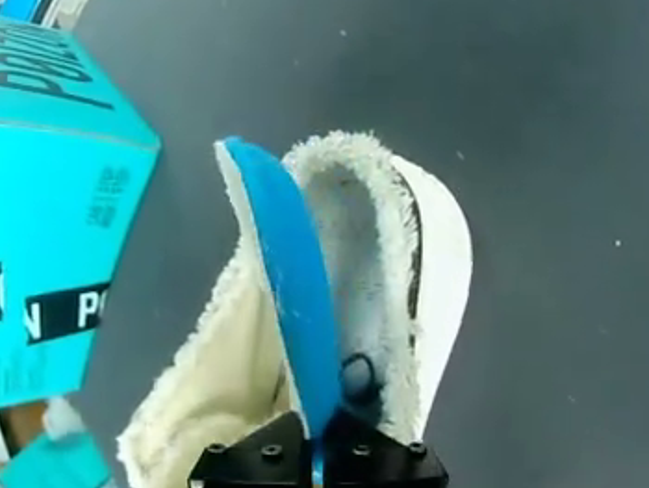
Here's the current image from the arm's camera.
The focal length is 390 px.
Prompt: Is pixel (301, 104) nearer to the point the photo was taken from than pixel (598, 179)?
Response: no

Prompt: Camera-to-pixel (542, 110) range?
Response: 13.3 centimetres or so.

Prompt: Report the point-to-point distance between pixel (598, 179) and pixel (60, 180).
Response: Estimated: 28.3 centimetres.

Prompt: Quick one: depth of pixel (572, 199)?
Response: That's 12.7 centimetres.

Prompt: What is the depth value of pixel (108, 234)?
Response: It's 26.0 centimetres away.

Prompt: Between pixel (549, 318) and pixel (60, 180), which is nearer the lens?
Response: Pixel (549, 318) is closest.

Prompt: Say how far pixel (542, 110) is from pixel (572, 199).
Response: About 3.8 centimetres.

